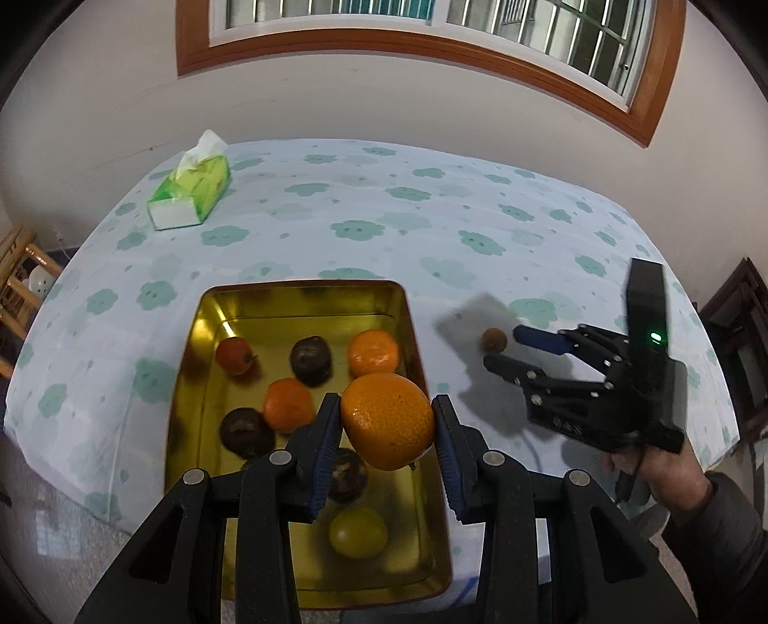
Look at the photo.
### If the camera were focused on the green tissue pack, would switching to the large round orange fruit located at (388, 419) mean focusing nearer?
Yes

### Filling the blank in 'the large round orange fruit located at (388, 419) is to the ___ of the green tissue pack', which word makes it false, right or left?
Left

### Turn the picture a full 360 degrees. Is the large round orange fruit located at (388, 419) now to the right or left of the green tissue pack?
Right

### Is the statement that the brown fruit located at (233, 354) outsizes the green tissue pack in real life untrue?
Yes

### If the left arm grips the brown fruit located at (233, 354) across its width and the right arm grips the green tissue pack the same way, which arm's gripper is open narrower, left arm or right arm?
Left arm

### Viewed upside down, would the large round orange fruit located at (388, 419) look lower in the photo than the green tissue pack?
No

